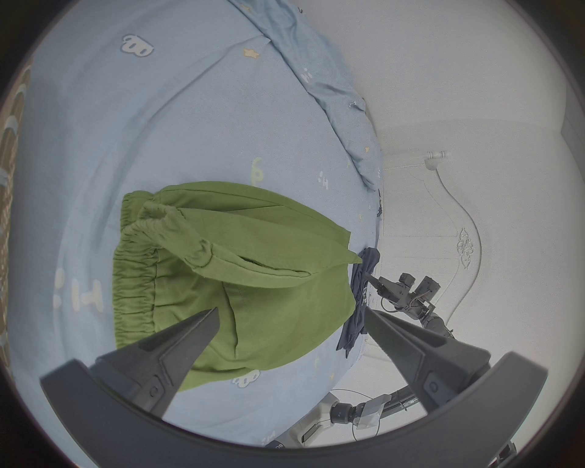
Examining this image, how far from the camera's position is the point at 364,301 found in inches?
27.45

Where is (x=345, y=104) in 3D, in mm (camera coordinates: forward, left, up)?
(400, -170, 413)

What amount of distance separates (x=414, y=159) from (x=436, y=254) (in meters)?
0.72

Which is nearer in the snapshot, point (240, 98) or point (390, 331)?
point (390, 331)

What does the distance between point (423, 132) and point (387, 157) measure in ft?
1.57

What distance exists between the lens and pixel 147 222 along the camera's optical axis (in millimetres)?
89

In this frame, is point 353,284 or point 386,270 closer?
point 353,284

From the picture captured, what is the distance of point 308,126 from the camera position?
315 mm

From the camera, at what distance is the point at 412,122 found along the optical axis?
3.512ft

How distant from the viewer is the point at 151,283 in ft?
0.32

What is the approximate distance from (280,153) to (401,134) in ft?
5.14

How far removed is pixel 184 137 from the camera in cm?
12.8

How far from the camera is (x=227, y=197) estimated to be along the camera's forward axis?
0.505 feet

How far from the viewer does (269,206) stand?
20.7cm

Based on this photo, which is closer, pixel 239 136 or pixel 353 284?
pixel 239 136

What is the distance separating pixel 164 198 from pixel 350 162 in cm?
59.3

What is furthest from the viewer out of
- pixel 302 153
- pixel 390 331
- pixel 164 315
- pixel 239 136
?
pixel 302 153

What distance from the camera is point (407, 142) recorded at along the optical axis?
1058mm

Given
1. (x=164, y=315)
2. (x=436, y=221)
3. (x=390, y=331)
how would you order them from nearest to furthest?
(x=390, y=331), (x=164, y=315), (x=436, y=221)

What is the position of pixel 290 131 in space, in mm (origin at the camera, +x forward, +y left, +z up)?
(265, 3, 193)

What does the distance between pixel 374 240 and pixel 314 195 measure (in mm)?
737

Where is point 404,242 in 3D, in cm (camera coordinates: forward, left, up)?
(83.6, -68.1, -5.3)

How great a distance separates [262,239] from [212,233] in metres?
0.05
